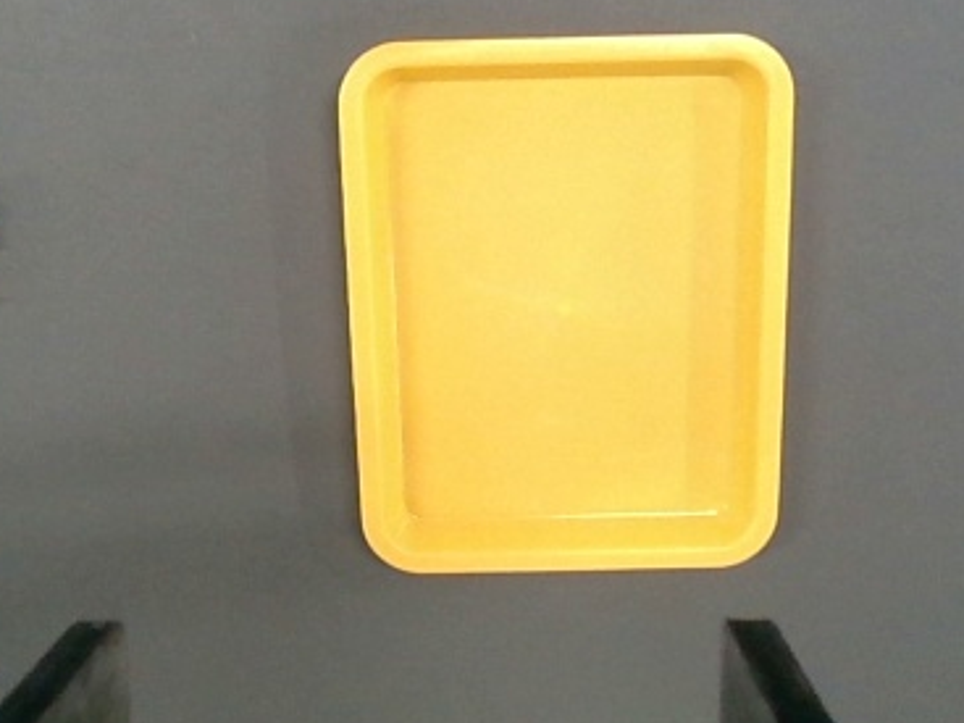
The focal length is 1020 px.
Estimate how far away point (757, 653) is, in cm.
13.6
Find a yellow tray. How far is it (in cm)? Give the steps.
Position in the image: (566, 209)
Opposite edges: (564, 41), (577, 569)
Apparent size = sqrt((577 - 564)^2 + (569 - 41)^2) = 528 px
Physical size: about 33.3 cm
Depth = focal length * physical size / apparent size = 1020 * 33.3 / 528 = 64.3 cm
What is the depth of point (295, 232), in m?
0.641
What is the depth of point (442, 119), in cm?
62.1
